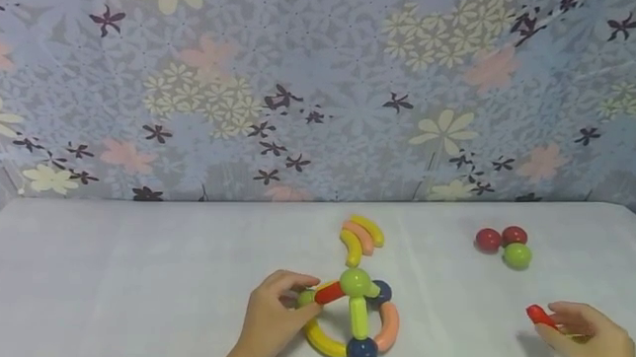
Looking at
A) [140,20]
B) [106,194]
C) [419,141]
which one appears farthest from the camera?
[106,194]

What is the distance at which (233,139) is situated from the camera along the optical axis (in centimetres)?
66.5

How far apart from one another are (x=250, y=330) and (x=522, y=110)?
474mm

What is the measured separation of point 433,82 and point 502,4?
12.8 cm

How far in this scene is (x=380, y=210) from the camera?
2.579 ft

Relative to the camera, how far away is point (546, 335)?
54.5 cm

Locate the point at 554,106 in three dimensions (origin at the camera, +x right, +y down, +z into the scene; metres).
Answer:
(0.333, -0.114, 0.675)

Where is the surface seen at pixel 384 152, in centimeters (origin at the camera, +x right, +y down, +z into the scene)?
(9.6, -4.3, 69.4)

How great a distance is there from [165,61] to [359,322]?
1.321 feet

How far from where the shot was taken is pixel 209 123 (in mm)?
635

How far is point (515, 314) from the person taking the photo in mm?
628

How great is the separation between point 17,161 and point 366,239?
1.755ft

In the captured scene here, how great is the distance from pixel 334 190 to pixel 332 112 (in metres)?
0.183

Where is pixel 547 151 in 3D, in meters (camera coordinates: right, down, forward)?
(0.351, -0.048, 0.740)

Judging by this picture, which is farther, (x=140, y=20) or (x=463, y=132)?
(x=463, y=132)

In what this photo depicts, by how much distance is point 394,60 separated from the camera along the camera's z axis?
560 mm

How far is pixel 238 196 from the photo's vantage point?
78.0 cm

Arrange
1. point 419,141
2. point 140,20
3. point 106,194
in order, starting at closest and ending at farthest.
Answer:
1. point 140,20
2. point 419,141
3. point 106,194

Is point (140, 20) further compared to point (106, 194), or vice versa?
point (106, 194)

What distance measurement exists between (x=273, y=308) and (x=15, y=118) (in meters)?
0.449

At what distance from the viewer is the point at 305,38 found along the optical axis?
52.8 cm

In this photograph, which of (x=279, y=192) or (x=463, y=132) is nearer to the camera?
(x=463, y=132)

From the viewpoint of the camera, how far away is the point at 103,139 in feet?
2.184
